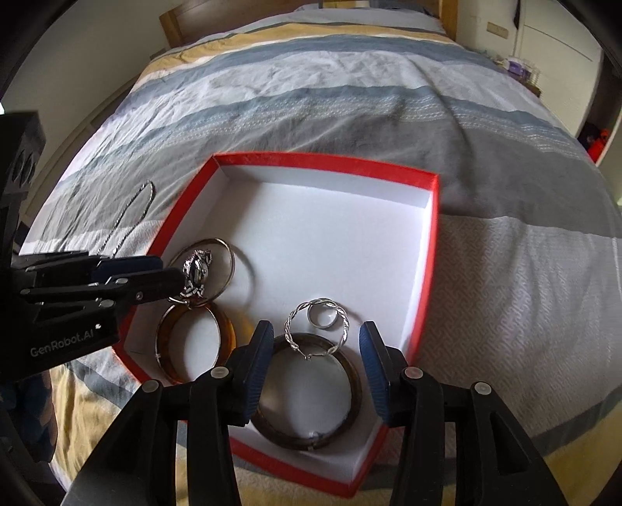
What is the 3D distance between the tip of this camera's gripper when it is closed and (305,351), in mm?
26

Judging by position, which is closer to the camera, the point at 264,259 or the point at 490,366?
the point at 490,366

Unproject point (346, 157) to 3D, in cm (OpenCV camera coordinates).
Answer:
(2.2, -7.8, 16.1)

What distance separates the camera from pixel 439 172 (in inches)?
7.35

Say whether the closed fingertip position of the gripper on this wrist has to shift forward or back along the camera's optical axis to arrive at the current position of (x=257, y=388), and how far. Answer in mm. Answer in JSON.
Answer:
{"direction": "back", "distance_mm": 48}

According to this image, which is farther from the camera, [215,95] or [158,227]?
[215,95]

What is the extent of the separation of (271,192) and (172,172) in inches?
6.63

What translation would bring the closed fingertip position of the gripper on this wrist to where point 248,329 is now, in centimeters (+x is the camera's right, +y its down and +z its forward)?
(-4.8, 0.8, 3.0)

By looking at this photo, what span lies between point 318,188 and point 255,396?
168 millimetres

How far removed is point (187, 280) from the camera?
0.172 m

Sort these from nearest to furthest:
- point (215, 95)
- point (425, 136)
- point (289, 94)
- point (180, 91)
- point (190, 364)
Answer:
1. point (190, 364)
2. point (425, 136)
3. point (289, 94)
4. point (215, 95)
5. point (180, 91)

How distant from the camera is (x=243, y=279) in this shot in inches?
6.93

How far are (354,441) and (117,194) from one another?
0.431 metres

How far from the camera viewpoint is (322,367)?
141 mm

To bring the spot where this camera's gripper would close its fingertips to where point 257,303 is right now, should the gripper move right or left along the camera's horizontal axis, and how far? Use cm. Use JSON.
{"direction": "left", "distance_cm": 4.3}

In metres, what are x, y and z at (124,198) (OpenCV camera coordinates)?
(-0.283, -0.099, 0.259)

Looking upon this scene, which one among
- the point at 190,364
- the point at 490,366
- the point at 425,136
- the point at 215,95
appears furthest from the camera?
the point at 215,95

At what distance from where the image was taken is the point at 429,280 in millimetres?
115

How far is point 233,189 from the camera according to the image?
219 millimetres

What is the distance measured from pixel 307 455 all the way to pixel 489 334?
14.1 cm

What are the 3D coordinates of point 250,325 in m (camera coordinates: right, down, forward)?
(-0.046, 0.042, 0.160)

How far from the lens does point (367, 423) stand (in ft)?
0.389

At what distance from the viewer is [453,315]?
136 millimetres

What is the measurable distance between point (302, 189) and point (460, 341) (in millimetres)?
172

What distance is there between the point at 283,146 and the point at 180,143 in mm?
193

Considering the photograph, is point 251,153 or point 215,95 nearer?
point 251,153

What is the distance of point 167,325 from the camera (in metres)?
0.166
